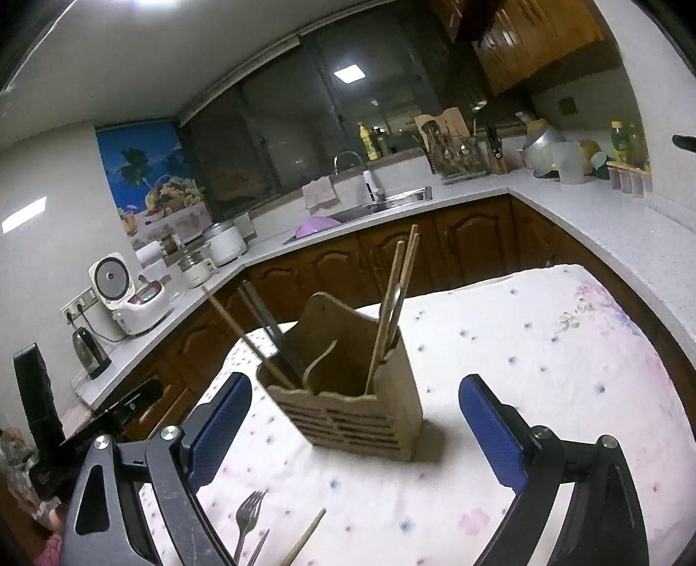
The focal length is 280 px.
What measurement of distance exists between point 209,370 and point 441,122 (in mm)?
1721

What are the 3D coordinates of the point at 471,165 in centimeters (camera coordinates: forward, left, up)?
(130.6, -67.4, 65.6)

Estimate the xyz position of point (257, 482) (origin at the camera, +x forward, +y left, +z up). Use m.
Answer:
(0.276, 0.121, -0.258)

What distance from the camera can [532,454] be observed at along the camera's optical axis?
5.6 centimetres

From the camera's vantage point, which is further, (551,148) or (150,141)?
(150,141)

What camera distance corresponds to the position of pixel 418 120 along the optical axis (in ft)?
4.344

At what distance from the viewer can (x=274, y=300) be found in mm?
1578

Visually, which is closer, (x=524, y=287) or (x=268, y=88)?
(x=524, y=287)

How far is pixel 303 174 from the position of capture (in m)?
1.910

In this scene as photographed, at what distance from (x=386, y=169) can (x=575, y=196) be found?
1161 mm

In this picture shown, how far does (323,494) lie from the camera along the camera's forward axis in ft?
0.789

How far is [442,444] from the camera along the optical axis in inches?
9.92

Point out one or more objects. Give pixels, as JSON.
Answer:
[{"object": "wooden holder", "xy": [347, 394]}]

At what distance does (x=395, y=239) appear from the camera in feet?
4.038

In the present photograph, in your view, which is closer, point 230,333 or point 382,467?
point 382,467

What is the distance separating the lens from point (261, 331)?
2.192 ft

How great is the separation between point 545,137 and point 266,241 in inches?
73.33

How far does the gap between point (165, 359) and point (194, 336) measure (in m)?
0.199
